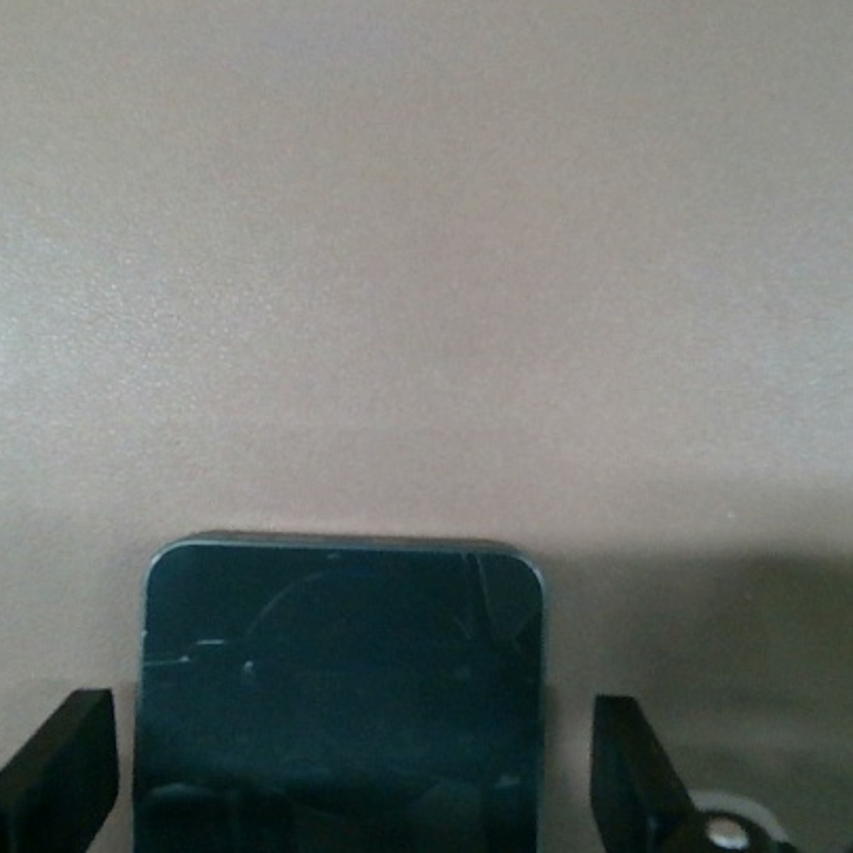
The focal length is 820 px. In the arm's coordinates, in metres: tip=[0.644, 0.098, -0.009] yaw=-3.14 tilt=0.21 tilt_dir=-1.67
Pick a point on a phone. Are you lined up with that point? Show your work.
Phone: at (343, 721)
Where the gripper would land: (361, 716)
Offset right in the picture ≈ -0.003 m
Offset up in the picture ≈ 0.004 m
Picture right, in the arm's axes = (cos(yaw), sin(yaw)) = (cos(-3.14), sin(-3.14)) = (-1.000, -0.002)
Picture up, in the arm's axes = (-sin(yaw), cos(yaw)) = (0.002, -1.000)
Move = offset right * picture right + offset up * picture up = -0.003 * (-1.000, -0.002) + 0.004 * (0.002, -1.000) = (0.003, -0.004) m
Goal = tip + move = (0.644, 0.098) + (0.003, -0.004) = (0.647, 0.094) m
Length of the move = sqrt(0.003^2 + (-0.004)^2) = 0.005 m
Lined up (within 0.02 m)? 0.005 < 0.02, so yes
